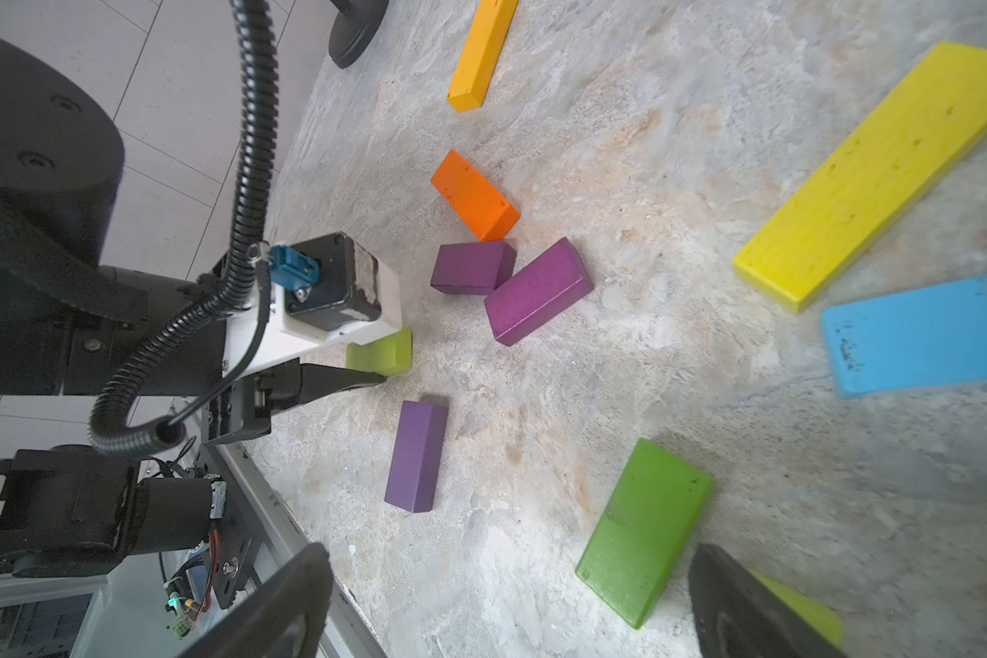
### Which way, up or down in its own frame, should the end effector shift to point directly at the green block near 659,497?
Down

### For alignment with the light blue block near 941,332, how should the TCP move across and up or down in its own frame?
12.9 cm to the right and 4.2 cm up

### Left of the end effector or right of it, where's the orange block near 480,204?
Left

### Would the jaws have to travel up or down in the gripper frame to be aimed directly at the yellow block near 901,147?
Up

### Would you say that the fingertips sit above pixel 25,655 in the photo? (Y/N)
Y

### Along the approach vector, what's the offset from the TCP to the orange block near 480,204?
20.0 cm

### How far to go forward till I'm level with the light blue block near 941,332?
4.0 cm

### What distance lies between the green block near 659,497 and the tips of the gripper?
7.8 cm

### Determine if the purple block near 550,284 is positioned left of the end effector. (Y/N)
N

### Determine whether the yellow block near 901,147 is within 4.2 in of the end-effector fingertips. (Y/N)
N

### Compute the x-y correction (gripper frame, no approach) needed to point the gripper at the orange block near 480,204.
2.2 cm to the left and 5.8 cm up

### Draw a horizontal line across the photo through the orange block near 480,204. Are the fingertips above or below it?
Below

